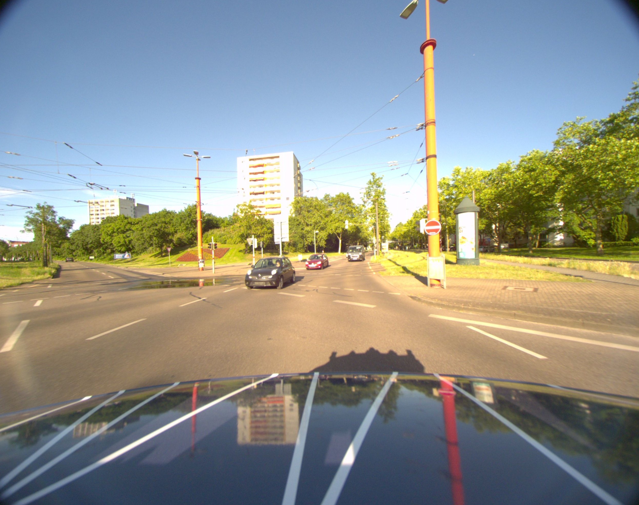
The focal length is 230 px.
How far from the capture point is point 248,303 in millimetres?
8103

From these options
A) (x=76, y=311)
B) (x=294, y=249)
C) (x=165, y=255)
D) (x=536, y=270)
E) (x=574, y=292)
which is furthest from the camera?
(x=294, y=249)

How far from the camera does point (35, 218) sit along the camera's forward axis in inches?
1016

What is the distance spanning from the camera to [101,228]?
5942 centimetres

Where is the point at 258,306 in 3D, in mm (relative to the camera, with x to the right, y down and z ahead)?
(-2009, 1770, 7501)

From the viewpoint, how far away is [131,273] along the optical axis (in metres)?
23.8

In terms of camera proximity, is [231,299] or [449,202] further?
[449,202]

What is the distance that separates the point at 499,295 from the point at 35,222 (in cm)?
4192

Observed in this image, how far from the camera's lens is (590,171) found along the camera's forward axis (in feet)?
68.3

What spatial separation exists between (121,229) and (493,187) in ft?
242

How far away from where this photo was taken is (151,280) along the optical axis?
671 inches

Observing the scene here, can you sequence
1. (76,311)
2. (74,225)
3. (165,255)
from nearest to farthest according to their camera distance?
(76,311) → (74,225) → (165,255)

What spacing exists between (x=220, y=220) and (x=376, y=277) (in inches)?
2209

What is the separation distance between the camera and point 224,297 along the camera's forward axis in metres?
9.24

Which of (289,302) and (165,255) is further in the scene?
(165,255)

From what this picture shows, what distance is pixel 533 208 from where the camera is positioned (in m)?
36.8

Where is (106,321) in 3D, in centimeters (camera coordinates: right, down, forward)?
(-571, 183, 611)

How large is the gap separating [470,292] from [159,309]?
35.4 feet

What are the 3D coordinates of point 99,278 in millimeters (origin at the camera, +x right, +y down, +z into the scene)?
(-18530, 2204, 19271)

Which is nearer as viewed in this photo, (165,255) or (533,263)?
(533,263)

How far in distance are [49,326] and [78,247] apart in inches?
4032

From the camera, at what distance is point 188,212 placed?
2089 inches

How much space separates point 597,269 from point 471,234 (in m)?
6.59
